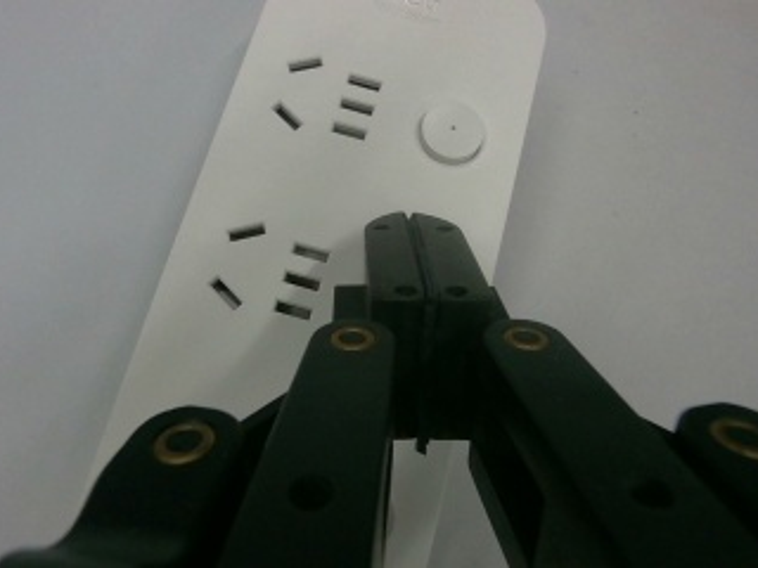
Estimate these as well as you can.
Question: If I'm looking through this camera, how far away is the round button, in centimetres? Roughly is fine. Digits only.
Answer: 12

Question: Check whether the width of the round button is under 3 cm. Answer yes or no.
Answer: Yes

